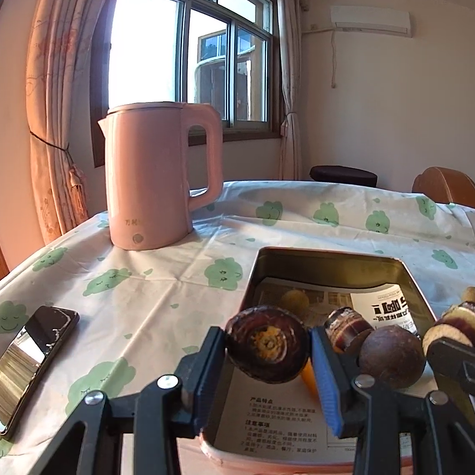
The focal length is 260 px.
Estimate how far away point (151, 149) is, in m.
0.291
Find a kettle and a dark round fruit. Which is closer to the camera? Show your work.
Kettle: pixel (149, 201), depth ≈ 32.1 cm
Dark round fruit: pixel (268, 340), depth ≈ 11.2 cm
Comparison: 11.2 < 32.1
Closer to the camera: dark round fruit
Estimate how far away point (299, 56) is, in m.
1.744
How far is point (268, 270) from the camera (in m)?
0.265
